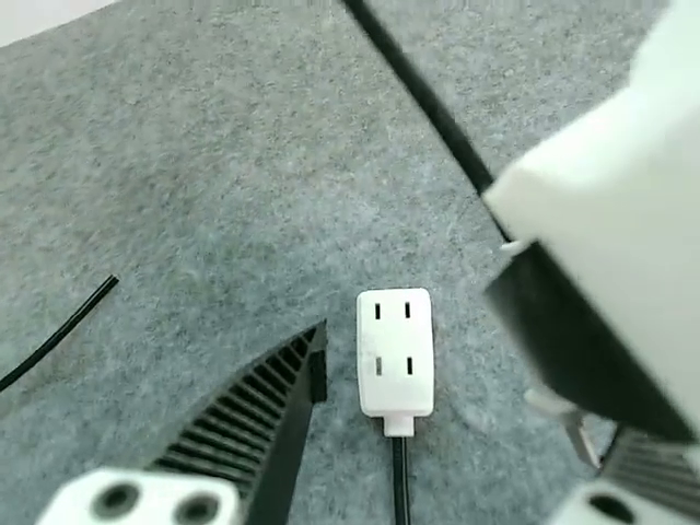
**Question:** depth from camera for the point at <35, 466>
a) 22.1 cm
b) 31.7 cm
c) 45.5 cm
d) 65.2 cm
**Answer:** a)

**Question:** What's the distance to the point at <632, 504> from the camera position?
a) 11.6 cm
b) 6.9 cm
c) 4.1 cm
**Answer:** b)

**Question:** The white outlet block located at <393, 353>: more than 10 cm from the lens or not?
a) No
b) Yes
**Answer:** b)

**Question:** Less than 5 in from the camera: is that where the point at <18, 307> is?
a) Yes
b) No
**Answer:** b)

